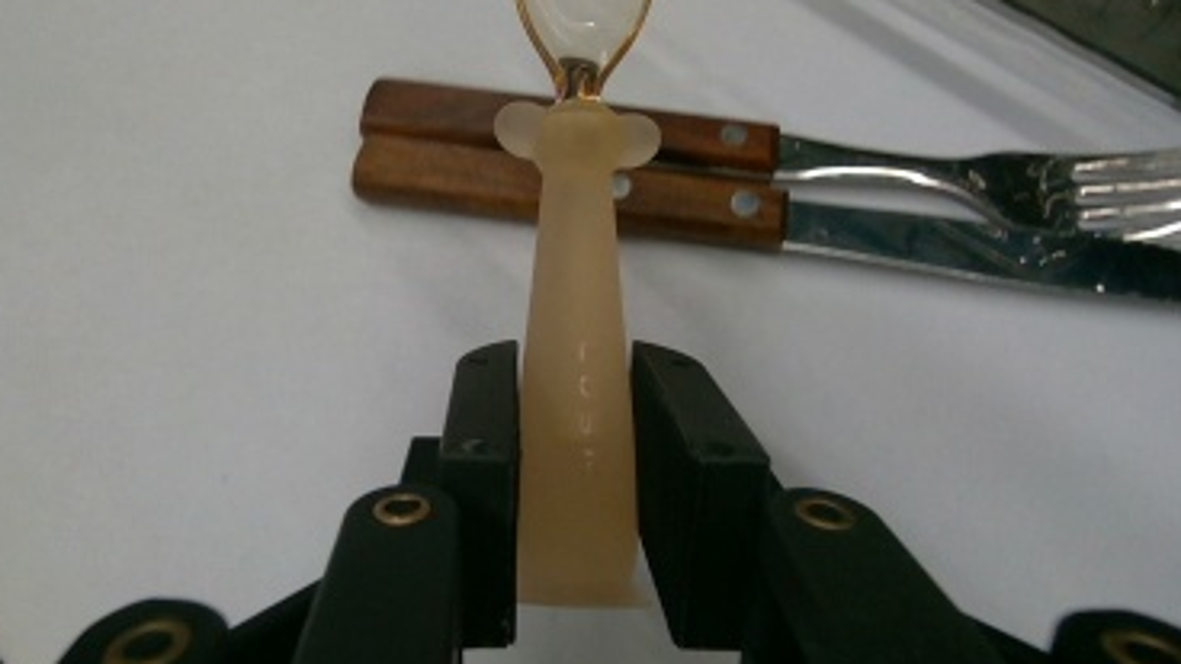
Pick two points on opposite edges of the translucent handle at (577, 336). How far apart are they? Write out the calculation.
Real size ≈ 6.4 cm
Edges: (577, 101), (577, 604)
Size in the image = 604 - 101 = 503 px
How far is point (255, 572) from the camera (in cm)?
13.7
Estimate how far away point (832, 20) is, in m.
0.18
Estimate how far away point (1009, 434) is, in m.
0.13
